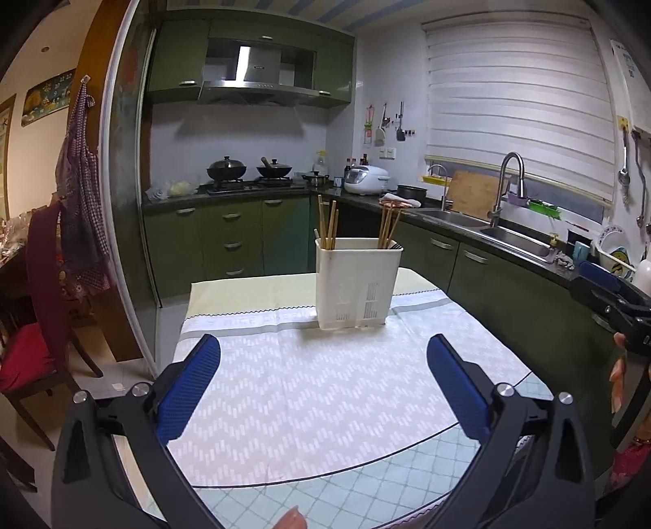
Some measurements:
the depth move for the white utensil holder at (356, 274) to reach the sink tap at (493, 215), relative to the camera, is farther
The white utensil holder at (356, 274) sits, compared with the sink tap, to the left in the photo.
